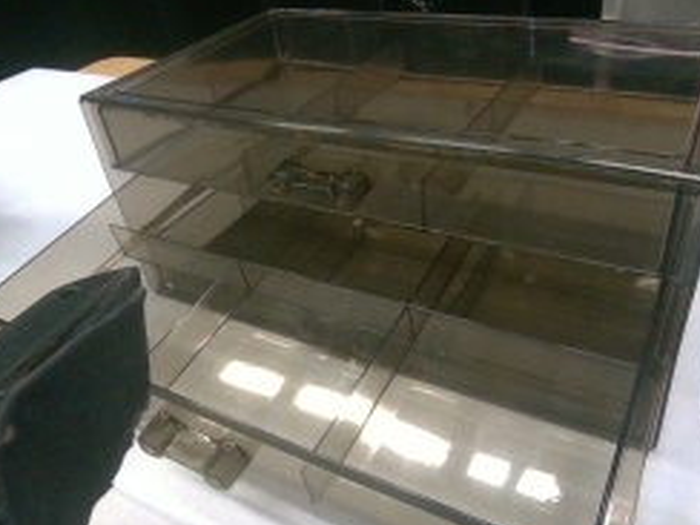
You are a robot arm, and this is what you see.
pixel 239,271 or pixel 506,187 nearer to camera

pixel 506,187

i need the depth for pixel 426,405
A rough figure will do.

about 9 inches

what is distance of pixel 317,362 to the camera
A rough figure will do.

about 10 inches

